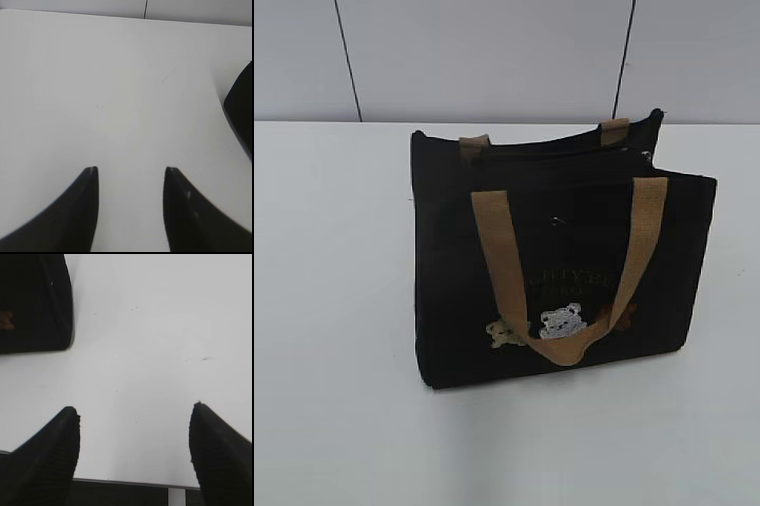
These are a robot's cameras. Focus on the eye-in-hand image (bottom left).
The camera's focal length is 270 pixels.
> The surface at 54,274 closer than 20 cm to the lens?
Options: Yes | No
No
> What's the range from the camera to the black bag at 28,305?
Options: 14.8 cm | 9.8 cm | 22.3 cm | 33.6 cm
33.6 cm
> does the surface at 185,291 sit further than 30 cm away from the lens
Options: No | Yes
Yes
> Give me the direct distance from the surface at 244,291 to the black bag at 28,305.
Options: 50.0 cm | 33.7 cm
33.7 cm
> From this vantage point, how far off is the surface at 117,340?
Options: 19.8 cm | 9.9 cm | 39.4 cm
39.4 cm
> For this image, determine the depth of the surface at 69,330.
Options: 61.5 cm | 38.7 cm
38.7 cm
